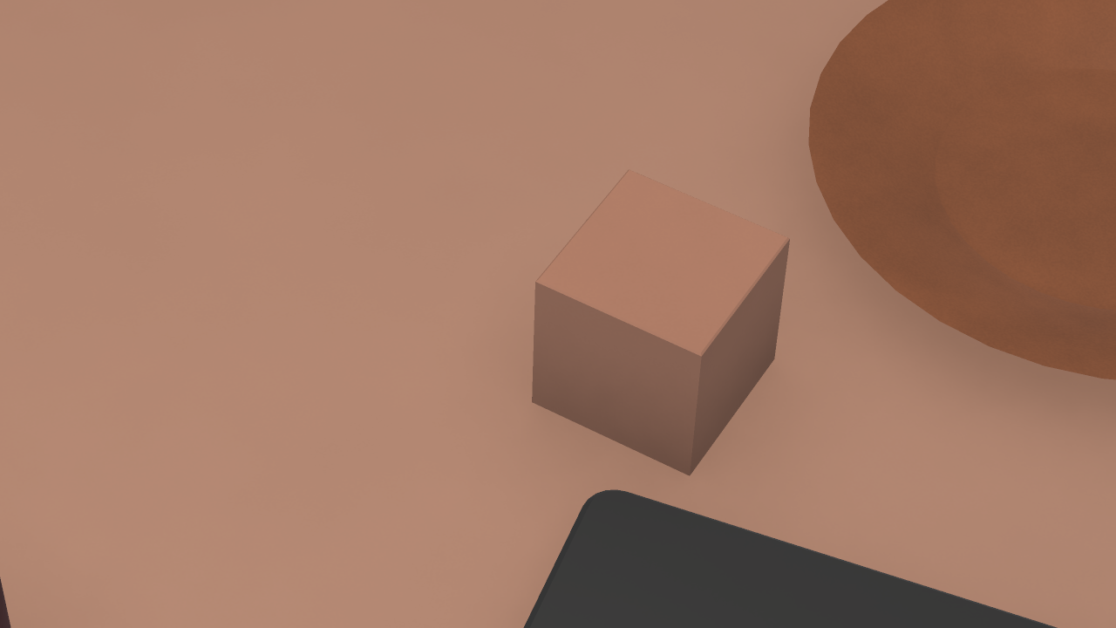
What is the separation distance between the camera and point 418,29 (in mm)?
855

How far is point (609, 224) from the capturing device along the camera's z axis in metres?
0.726

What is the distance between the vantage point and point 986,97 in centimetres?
83.4

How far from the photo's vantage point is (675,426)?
0.721 meters

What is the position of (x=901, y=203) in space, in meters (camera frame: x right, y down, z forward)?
(0.103, -0.033, 0.792)

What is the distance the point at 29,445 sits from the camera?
0.734 m

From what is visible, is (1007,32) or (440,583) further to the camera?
(1007,32)

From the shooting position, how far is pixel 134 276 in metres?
0.778

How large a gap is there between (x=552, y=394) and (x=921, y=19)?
0.193 m

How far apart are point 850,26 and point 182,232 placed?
0.751ft

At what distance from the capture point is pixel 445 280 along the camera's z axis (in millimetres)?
780

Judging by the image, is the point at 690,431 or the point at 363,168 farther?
the point at 363,168

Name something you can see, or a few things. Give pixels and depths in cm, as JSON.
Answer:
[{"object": "block", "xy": [657, 320], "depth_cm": 70.3}]

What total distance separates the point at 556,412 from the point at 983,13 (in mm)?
210

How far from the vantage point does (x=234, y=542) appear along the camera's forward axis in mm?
713

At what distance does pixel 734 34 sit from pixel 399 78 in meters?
0.110

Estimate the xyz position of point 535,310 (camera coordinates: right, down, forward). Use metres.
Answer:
(-0.006, -0.001, 0.720)

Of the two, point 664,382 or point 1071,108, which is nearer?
point 664,382
